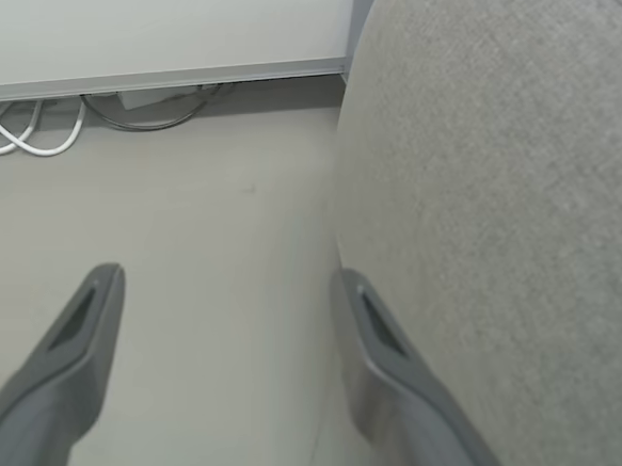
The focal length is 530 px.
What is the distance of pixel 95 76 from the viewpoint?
22.34 inches

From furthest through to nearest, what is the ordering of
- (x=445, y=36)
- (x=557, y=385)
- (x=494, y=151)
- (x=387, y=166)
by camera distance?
(x=387, y=166) > (x=445, y=36) > (x=494, y=151) > (x=557, y=385)

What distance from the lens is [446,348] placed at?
198 mm

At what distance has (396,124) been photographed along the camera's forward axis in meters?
0.256

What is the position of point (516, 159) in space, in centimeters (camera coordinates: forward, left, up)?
(17.2, -6.2, 2.3)

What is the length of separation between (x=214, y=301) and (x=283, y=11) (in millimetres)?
319

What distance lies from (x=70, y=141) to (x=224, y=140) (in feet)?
0.617

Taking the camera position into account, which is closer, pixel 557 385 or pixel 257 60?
pixel 557 385

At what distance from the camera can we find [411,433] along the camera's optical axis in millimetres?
71

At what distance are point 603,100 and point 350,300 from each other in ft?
0.335

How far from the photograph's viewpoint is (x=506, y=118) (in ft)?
0.593

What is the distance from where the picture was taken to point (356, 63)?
1.135 feet

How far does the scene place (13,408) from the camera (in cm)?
6.6

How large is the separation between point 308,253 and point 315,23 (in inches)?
10.10

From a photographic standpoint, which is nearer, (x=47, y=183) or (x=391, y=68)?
(x=391, y=68)

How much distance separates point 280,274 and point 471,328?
0.336 meters

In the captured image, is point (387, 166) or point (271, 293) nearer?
point (387, 166)

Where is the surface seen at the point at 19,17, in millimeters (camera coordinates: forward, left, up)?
(500, 296, 222)

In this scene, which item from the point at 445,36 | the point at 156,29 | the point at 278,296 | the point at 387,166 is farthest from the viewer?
the point at 156,29

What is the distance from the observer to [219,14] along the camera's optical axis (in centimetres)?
55.2

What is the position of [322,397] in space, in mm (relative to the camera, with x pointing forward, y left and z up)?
(428, -9, -134)

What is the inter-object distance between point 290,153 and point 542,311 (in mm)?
502

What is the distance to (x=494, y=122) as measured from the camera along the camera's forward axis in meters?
0.185
